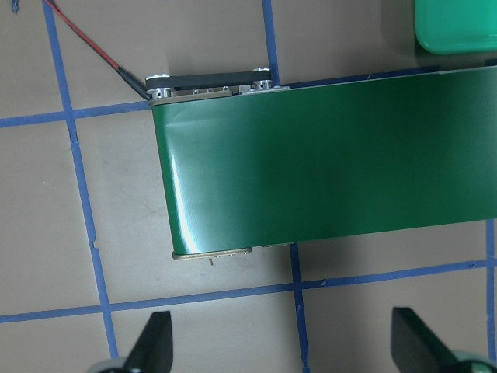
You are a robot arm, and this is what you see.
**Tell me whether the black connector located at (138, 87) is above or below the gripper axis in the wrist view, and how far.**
Should be 14.1 cm up.

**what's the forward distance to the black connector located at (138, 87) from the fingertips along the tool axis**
Looks like 25.9 cm.

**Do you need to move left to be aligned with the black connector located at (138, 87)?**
yes

